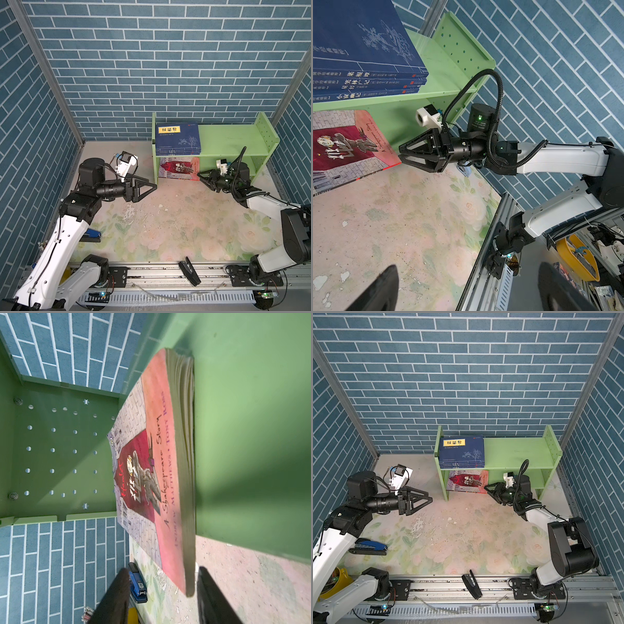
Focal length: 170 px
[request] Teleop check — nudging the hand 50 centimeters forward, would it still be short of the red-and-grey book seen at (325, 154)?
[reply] Nope.
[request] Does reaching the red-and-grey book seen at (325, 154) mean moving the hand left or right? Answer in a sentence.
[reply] Pretty sure it's left.
